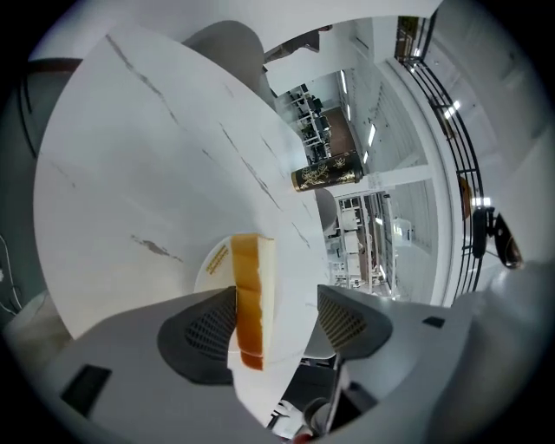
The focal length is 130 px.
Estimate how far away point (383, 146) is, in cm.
304.7
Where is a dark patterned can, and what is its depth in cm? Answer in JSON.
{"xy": [324, 171], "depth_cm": 31.2}
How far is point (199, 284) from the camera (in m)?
0.106
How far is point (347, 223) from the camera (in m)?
2.078
